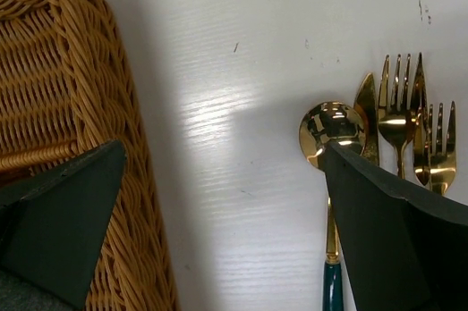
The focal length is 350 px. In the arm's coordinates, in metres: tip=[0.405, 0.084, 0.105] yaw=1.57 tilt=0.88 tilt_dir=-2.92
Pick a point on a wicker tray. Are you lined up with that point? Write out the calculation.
Wicker tray: pixel (38, 88)
Going straight down, the gripper lands at: (262, 131)
Offset right in the image ≈ -0.170 m
Offset up in the image ≈ 0.029 m
Image right, in the arm's axes = (cos(yaw), sin(yaw)) = (cos(1.57), sin(1.57)) = (0.001, 1.000)
Image up, in the arm's axes = (-sin(yaw), cos(yaw)) = (-1.000, 0.001)
Move = offset right × image right + offset up × image up = -0.170 × (0.001, 1.000) + 0.029 × (-1.000, 0.001) = (-0.029, -0.170) m
Target = tip + move = (0.405, 0.084) + (-0.029, -0.170) = (0.376, -0.086) m
Length of the move = √((-0.029)² + (-0.170)²) = 0.172 m
Lined up (within 0.02 m)? 0.172 ≥ 0.02, so no
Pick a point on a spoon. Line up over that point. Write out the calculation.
Spoon: pixel (334, 121)
Going straight down, the gripper lands at: (262, 131)
Offset right in the image ≈ 0.047 m
Offset up in the image ≈ 0.010 m
Image right, in the arm's axes = (cos(yaw), sin(yaw)) = (cos(1.57), sin(1.57)) = (0.001, 1.000)
Image up, in the arm's axes = (-sin(yaw), cos(yaw)) = (-1.000, 0.001)
Move = offset right × image right + offset up × image up = 0.047 × (0.001, 1.000) + 0.010 × (-1.000, 0.001) = (-0.010, 0.047) m
Target = tip + move = (0.405, 0.084) + (-0.010, 0.047) = (0.395, 0.131) m
Length of the move = √((-0.010)² + 0.047²) = 0.048 m
Lined up before the move (within 0.02 m)? 0.048 ≥ 0.02, so no
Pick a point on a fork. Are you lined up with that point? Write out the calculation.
Fork: pixel (395, 118)
Going straight down, the gripper lands at: (262, 131)
Offset right in the image ≈ 0.083 m
Offset up in the image ≈ 0.011 m
Image right, in the arm's axes = (cos(yaw), sin(yaw)) = (cos(1.57), sin(1.57)) = (0.001, 1.000)
Image up, in the arm's axes = (-sin(yaw), cos(yaw)) = (-1.000, 0.001)
Move = offset right × image right + offset up × image up = 0.083 × (0.001, 1.000) + 0.011 × (-1.000, 0.001) = (-0.011, 0.083) m
Target = tip + move = (0.405, 0.084) + (-0.011, 0.083) = (0.394, 0.167) m
Length of the move = √((-0.011)² + 0.083²) = 0.084 m
Lined up (within 0.02 m)? 0.084 ≥ 0.02, so no
